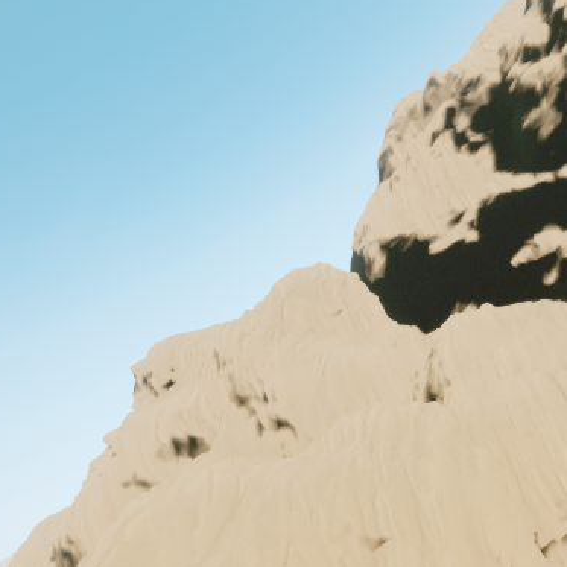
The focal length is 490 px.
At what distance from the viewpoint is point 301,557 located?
23.3m

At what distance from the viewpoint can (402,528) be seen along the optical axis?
23.3 m

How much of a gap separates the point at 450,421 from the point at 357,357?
11856 millimetres

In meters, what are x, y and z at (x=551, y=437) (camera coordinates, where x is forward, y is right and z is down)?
(26.91, 14.86, 8.45)

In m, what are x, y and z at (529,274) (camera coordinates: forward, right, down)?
(45.42, 23.46, -0.93)

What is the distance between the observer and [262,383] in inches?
1659

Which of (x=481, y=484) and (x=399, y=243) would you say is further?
(x=399, y=243)

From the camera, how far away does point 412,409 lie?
29314 millimetres

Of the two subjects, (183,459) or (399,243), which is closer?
(183,459)

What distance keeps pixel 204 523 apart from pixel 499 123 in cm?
4624

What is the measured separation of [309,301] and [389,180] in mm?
20823

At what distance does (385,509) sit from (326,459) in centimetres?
537

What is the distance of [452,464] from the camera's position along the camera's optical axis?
84.8 feet

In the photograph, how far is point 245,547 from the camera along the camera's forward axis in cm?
2368

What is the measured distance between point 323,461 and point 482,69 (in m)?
43.5

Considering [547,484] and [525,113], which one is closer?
[547,484]

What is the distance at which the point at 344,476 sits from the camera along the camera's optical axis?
27.0m

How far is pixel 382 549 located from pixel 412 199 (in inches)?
1511

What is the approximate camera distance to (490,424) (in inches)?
1146

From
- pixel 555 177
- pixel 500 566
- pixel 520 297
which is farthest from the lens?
pixel 520 297

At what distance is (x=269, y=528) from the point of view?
24.5 metres

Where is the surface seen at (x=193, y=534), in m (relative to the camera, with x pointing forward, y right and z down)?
(25.54, -4.48, 12.64)

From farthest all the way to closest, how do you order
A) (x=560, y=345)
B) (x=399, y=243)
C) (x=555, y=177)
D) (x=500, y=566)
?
(x=399, y=243)
(x=555, y=177)
(x=560, y=345)
(x=500, y=566)
